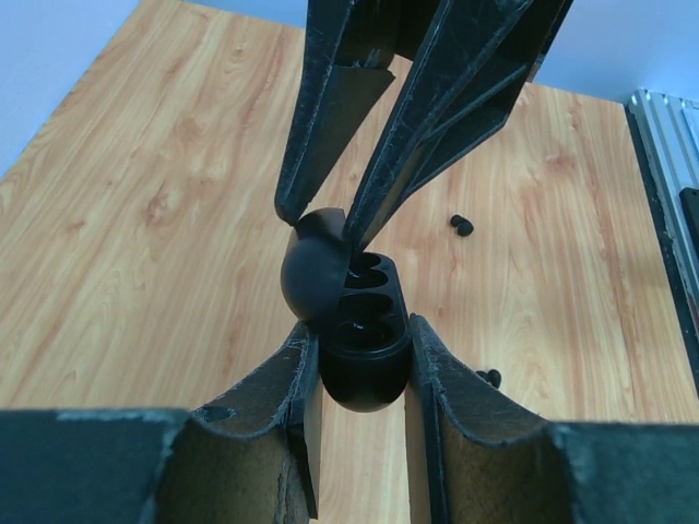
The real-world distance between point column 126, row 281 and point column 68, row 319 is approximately 2.1 inches.
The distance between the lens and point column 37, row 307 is 16.0 inches.
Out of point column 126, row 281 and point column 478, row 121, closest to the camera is point column 478, row 121.
